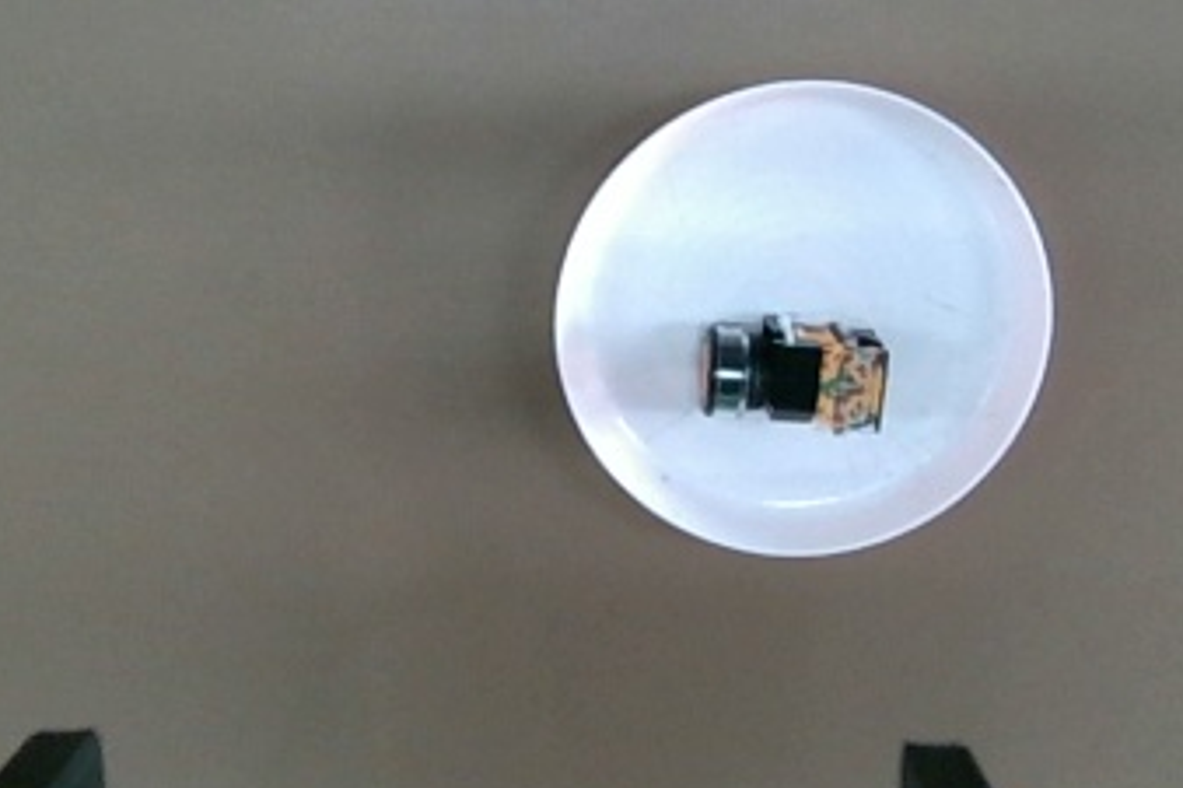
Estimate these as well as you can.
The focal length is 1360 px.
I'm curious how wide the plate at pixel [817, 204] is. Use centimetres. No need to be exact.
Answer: 19 cm.
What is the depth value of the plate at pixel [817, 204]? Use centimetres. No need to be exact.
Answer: 51 cm.
